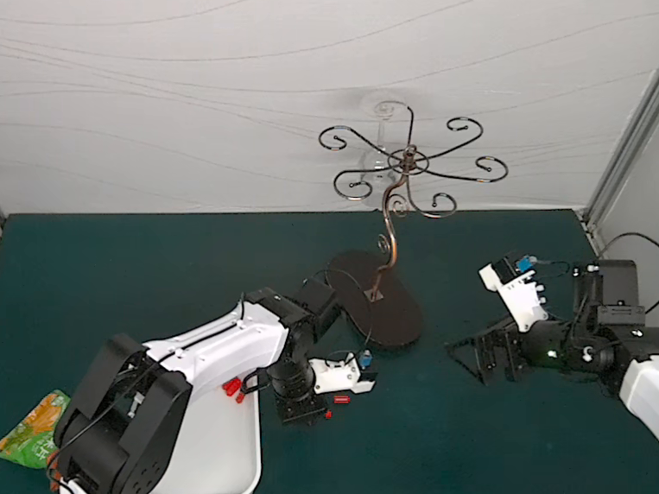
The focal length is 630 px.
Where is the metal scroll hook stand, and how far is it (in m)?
(368, 286), 1.086 m
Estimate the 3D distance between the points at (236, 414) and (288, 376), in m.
0.195
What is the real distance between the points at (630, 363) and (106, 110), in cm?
86.3
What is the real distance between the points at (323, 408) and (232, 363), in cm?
25.1
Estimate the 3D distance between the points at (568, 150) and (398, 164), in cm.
48.5
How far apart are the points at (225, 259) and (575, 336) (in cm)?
64.1
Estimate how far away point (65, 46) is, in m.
0.996
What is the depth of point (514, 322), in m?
0.758
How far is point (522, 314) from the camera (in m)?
0.761
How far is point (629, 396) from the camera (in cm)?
59.4
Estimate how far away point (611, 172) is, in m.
1.173
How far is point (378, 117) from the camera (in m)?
0.923
